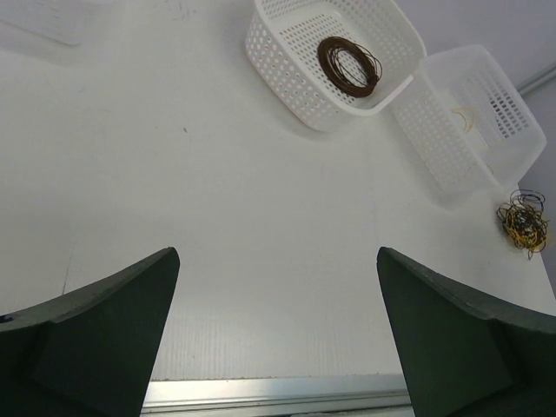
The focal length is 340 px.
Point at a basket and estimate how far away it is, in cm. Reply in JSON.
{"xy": [475, 134], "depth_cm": 75.5}
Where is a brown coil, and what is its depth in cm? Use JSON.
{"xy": [328, 49], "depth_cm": 59.7}
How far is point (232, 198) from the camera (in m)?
0.409
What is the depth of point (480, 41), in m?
0.762
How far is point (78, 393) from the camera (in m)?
0.078
